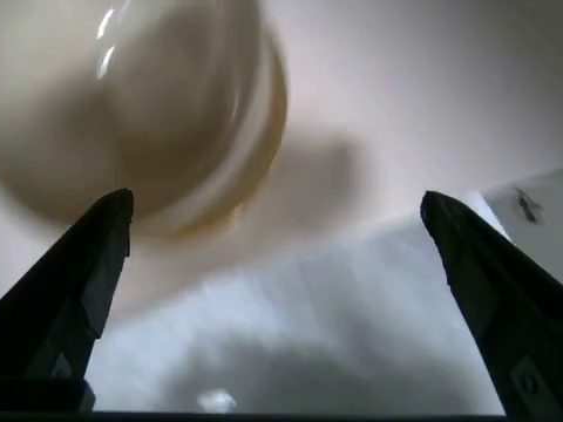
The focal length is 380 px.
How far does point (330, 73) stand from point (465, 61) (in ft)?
0.21

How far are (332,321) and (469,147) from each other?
0.47 m

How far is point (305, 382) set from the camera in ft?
2.04

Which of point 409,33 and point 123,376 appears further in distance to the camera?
point 123,376

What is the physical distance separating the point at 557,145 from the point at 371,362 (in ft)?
1.61

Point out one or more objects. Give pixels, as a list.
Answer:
- bowl (119,111)

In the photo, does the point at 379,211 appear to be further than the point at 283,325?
No

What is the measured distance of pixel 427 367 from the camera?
578mm

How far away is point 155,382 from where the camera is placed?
2.254 feet

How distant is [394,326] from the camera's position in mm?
585

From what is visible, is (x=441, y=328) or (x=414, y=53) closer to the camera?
(x=414, y=53)

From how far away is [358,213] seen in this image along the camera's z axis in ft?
0.65

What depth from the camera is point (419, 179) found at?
0.630 feet

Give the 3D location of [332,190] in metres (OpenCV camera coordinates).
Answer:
(0.026, -0.011, 0.204)

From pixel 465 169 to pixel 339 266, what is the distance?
425 mm

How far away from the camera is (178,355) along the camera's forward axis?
0.67m

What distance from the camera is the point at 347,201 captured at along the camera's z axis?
0.20 metres

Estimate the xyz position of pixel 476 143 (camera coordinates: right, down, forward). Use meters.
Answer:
(0.090, -0.031, 0.186)
